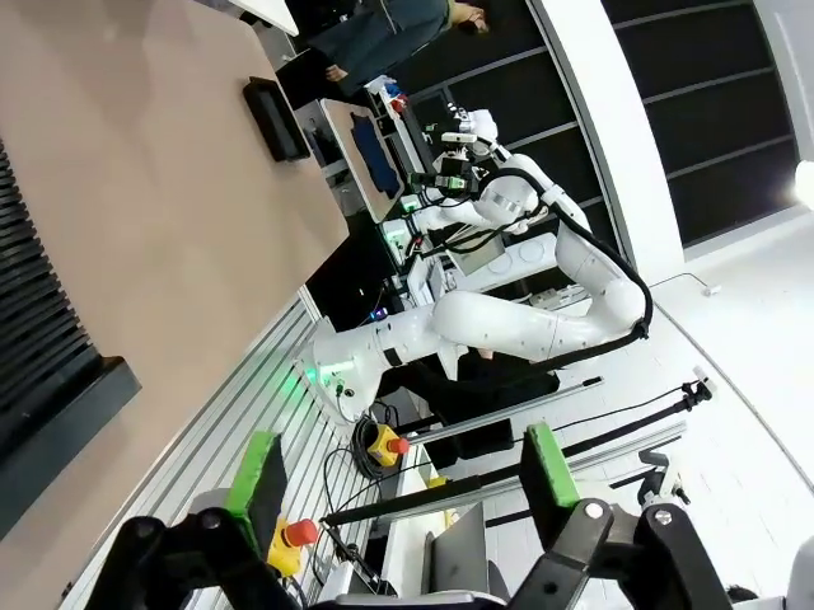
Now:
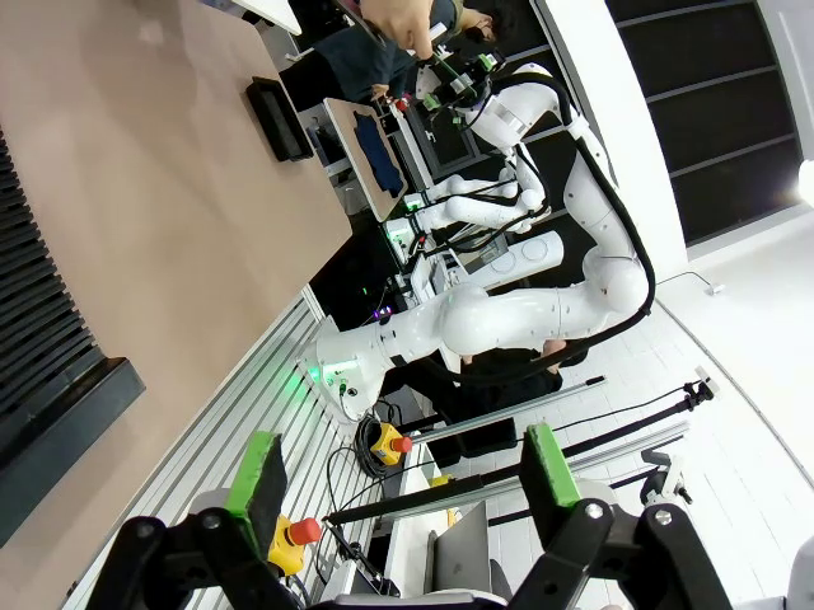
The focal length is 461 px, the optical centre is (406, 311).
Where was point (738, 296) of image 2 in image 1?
[735, 297]
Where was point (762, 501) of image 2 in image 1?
[760, 501]
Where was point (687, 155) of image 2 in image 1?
[684, 156]
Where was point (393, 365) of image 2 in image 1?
[390, 366]
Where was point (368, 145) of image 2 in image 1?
[365, 147]
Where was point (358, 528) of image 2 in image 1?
[354, 529]
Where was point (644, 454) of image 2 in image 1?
[642, 454]
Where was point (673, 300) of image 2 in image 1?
[670, 301]
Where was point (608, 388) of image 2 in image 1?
[605, 388]
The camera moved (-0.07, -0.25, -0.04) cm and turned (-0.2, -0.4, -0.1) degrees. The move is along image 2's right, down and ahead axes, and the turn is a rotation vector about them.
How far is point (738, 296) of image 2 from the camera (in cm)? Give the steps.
In image 1: (735, 297)
Lens distortion: too large to triangulate
Estimated depth ≈ 354.7 cm
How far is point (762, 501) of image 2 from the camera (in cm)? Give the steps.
In image 1: (760, 501)
Lens distortion: too large to triangulate
Estimated depth ≈ 184.0 cm
